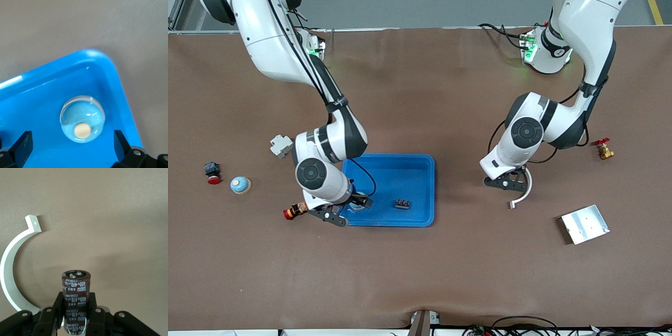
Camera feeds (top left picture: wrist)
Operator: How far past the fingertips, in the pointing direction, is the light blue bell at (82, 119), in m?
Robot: 0.009 m.
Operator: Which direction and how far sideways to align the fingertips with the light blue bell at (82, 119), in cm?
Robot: Right 1.1 cm.
